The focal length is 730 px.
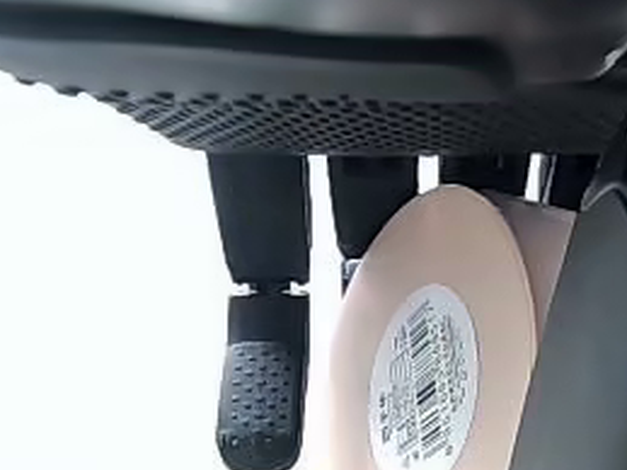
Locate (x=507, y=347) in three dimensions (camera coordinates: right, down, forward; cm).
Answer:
(2.4, 1.4, 8.7)

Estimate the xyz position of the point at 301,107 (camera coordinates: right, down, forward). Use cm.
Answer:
(-0.1, -1.3, 7.7)

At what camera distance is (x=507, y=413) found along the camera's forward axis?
0.274 feet

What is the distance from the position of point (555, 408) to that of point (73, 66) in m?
0.05

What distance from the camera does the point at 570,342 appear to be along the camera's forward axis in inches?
2.57

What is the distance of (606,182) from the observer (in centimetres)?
6.3

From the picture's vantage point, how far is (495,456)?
0.09 metres

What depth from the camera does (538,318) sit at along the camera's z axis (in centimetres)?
8.2

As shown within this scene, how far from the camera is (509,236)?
0.313ft

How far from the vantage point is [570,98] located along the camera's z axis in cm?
6.4

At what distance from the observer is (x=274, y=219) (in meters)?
0.15

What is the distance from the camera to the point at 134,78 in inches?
2.57

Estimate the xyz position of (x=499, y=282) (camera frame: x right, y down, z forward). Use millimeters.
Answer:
(25, 6, 94)
